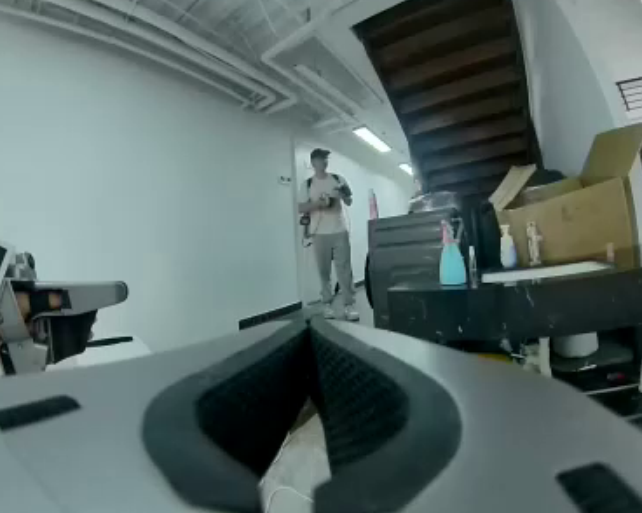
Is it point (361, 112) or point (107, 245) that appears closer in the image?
point (107, 245)

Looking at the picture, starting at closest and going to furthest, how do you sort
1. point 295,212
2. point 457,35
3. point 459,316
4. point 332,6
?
point 459,316
point 332,6
point 457,35
point 295,212

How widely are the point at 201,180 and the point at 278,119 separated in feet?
4.31

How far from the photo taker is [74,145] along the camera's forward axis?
3.917 ft

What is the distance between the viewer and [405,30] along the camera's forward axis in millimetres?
1571

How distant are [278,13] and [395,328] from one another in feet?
7.43

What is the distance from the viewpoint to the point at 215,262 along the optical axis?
2.13 metres

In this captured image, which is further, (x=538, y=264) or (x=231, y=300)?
(x=231, y=300)

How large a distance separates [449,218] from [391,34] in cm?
160.7

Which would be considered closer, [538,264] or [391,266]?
[538,264]

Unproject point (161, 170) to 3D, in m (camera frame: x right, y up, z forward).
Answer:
(-1.214, 0.608, 1.716)

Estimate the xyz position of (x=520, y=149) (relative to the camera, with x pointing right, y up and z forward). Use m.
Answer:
(2.083, 0.991, 2.198)

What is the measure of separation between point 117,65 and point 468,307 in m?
2.55

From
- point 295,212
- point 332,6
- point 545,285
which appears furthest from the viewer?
point 295,212

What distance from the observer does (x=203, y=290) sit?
6.676 ft

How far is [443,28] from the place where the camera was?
1.48 m

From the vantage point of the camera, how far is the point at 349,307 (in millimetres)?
2677

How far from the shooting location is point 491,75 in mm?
1705

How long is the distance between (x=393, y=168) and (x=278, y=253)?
3261 mm

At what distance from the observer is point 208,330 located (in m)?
2.06

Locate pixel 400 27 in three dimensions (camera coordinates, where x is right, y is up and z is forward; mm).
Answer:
(669, 1767, 1537)

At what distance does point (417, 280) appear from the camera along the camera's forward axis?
1.47 meters

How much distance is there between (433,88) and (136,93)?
8.414 feet
